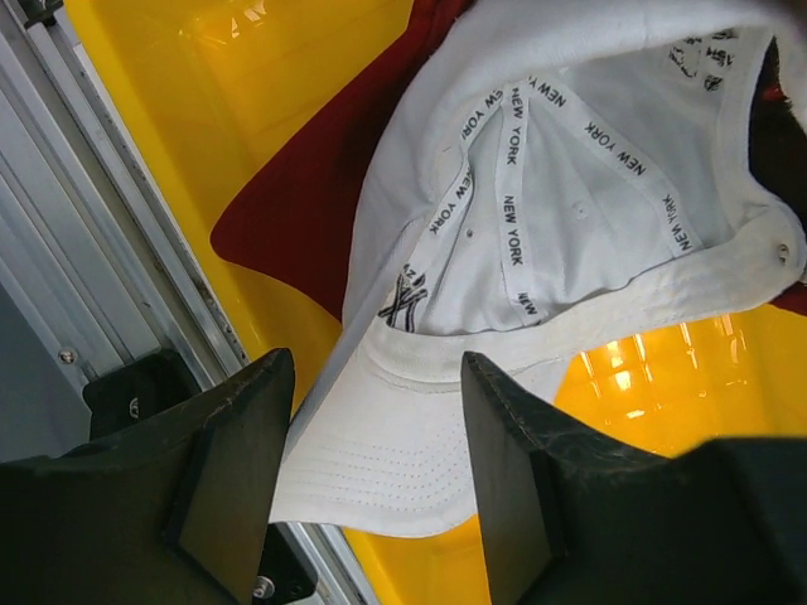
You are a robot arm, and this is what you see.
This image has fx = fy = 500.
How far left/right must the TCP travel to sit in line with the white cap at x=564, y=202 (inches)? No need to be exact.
Right: 3 inches
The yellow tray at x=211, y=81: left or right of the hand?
Left
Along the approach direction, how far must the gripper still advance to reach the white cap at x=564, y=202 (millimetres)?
107 millimetres
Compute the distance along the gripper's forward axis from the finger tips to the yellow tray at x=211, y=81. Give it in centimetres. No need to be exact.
16 centimetres
